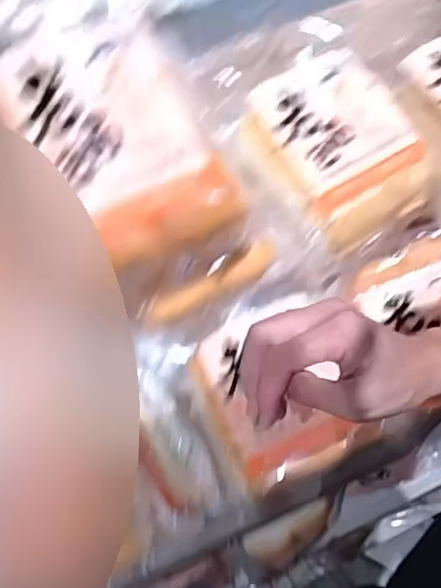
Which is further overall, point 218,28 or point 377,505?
point 377,505

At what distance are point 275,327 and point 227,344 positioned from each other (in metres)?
0.19

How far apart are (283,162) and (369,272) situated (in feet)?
0.44

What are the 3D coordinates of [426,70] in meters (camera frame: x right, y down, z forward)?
(0.204, -0.211, 0.625)

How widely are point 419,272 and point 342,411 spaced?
0.30m

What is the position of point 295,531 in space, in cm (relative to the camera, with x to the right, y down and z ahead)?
(9.7, 30.5, 72.7)

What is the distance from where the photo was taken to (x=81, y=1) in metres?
0.53

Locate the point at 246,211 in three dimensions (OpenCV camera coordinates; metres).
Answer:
(0.022, -0.057, 0.470)

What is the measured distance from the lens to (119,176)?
450 millimetres

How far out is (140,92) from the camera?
1.549 ft

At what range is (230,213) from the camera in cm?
46.1

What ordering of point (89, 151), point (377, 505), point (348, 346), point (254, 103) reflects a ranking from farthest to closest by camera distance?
1. point (377, 505)
2. point (254, 103)
3. point (89, 151)
4. point (348, 346)

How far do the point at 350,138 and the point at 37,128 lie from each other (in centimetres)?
29.1

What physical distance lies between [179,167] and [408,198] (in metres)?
0.26

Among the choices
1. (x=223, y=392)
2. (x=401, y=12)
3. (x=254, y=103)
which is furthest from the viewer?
(x=401, y=12)

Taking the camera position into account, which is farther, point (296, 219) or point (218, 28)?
point (218, 28)

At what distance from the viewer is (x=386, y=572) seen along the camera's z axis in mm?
1301

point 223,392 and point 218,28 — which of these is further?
point 218,28

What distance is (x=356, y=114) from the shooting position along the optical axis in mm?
620

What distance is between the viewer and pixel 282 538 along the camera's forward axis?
71.6 centimetres

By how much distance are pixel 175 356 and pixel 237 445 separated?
125 millimetres

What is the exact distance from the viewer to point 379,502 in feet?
2.94

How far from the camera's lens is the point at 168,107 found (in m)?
0.47
